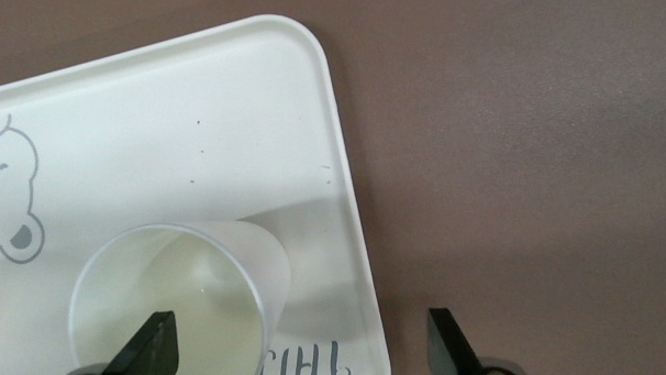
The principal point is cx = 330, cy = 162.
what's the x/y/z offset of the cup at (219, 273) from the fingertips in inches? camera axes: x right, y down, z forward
(-2.0, 0.1, 2.8)
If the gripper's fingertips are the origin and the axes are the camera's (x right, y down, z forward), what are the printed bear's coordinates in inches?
(-7.3, -0.7, 3.7)
